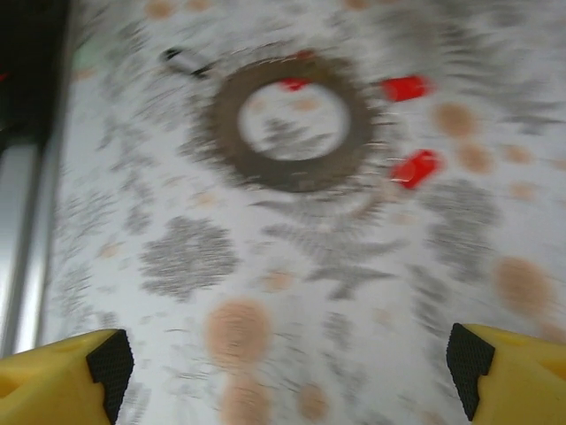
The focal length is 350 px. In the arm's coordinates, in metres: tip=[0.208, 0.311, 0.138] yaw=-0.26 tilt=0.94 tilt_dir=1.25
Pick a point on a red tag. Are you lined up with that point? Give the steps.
Red tag: at (421, 164)
Where the gripper would land if it went straight down: (269, 374)
Offset right in the picture ≈ 0.119 m
Offset up in the picture ≈ 0.151 m
Picture right, in the arm's axes = (cos(yaw), sin(yaw)) = (cos(-0.26), sin(-0.26)) = (0.966, -0.257)
Picture up, in the arm's axes = (-sin(yaw), cos(yaw)) = (0.257, 0.966)
Move = offset right × picture right + offset up × picture up = 0.119 × (0.966, -0.257) + 0.151 × (0.257, 0.966) = (0.154, 0.115) m
Target = tip + move = (0.208, 0.311) + (0.154, 0.115) = (0.362, 0.426) m
Distance to move = √(0.154² + 0.115²) = 0.192 m
Lined up (within 0.02 m)? 0.192 ≥ 0.02, so no
